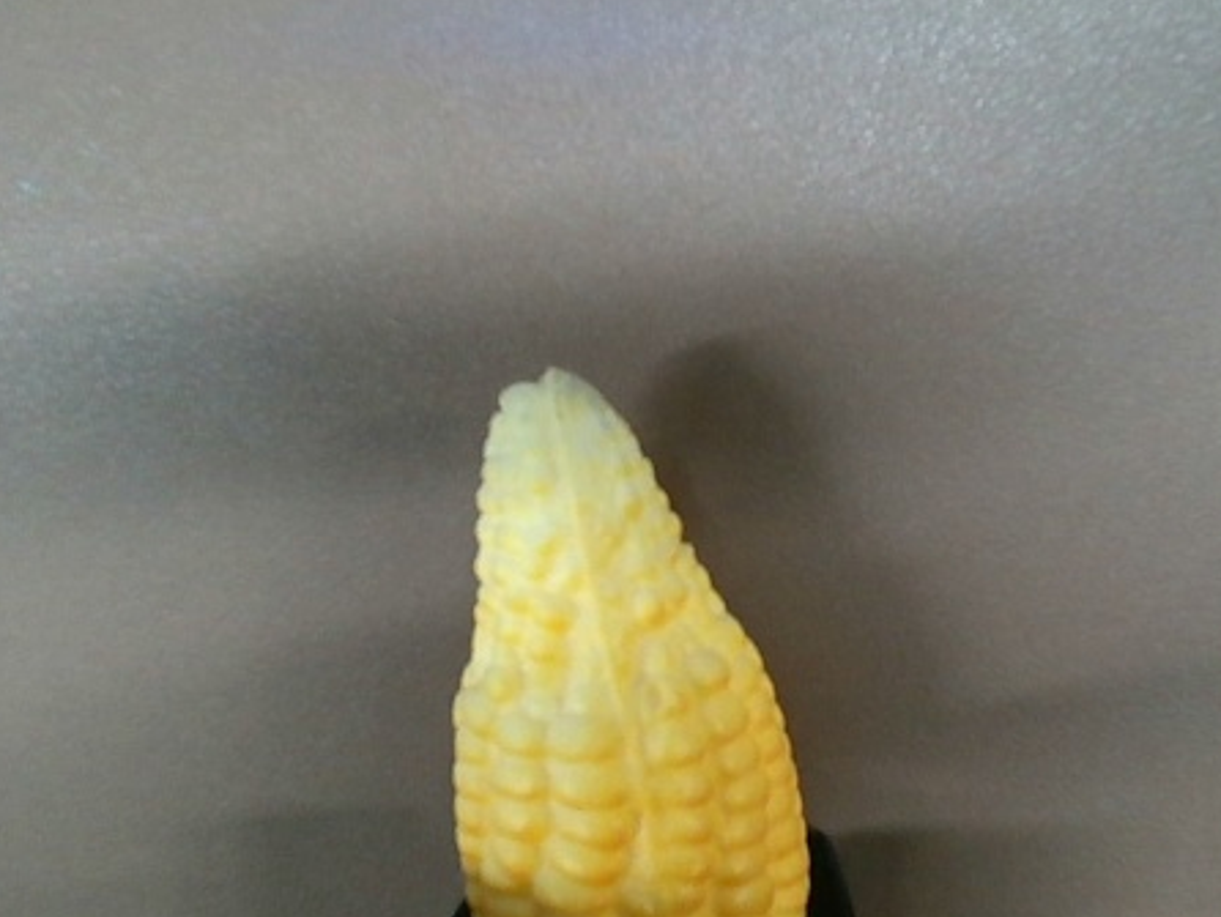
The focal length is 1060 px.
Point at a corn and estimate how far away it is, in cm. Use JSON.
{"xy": [631, 808], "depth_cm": 11.2}
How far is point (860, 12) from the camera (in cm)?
12.1
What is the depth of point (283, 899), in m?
0.157
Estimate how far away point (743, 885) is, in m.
0.117
